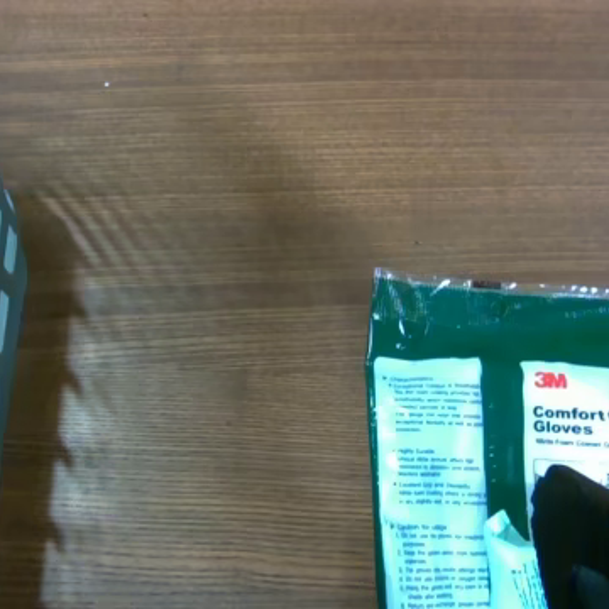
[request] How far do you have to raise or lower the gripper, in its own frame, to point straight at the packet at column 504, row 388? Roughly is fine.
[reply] 3 inches down
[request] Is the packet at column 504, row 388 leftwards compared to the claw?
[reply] No
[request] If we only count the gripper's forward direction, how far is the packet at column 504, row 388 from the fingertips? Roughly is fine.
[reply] Roughly 6 inches
